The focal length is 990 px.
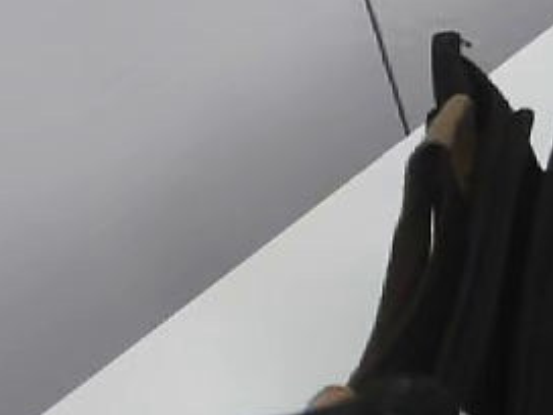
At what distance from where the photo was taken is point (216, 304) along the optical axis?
530 mm

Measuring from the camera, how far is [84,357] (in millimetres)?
648

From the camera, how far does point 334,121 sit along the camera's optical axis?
694 mm

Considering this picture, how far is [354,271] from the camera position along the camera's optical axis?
1.667 feet

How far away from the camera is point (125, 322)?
658 mm

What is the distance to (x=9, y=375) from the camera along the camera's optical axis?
62.2cm

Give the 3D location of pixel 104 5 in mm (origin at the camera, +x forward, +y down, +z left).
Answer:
(579, -114, 96)

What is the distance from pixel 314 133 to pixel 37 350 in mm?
230

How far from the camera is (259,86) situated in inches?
25.66

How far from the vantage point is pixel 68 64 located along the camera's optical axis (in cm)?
57.9

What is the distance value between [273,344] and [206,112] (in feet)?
0.66

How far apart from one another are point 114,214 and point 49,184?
4.8 cm

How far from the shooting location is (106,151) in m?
0.61

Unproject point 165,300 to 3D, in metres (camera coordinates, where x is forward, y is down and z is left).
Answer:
(0.669, 0.062, 0.073)

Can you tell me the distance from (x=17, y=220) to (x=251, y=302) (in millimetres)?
159

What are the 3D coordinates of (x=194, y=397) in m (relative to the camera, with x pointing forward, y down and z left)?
(0.481, 0.091, 0.039)
